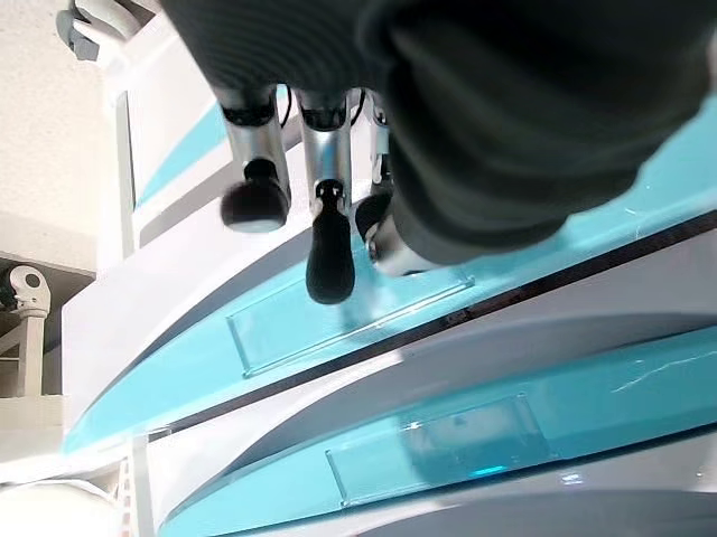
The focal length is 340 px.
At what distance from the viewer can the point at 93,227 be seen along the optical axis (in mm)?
889

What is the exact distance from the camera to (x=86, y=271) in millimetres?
1033
